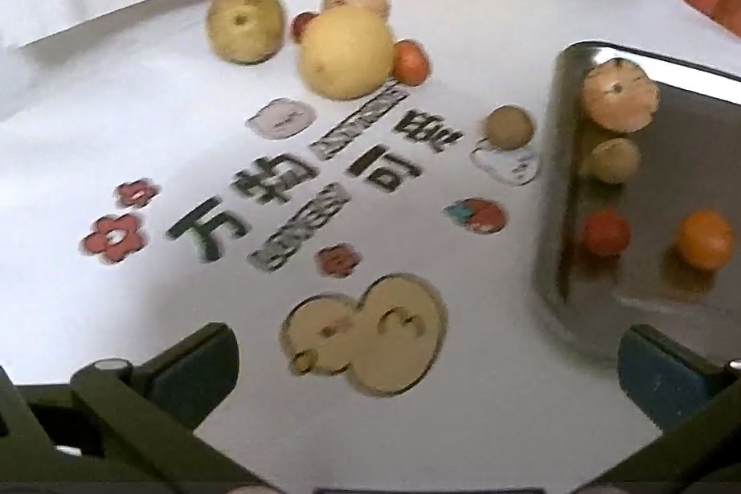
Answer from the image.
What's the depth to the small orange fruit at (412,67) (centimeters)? Its depth is about 37.7 centimeters.
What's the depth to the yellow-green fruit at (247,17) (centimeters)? Its depth is about 34.4 centimeters.
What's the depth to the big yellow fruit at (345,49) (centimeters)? Its depth is about 33.4 centimeters.
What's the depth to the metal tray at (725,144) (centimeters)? Its depth is about 39.7 centimeters.
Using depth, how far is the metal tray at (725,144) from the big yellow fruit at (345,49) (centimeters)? About 27.6 centimeters.
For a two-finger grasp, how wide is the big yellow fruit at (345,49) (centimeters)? Around 5.6 centimeters, I'd say.
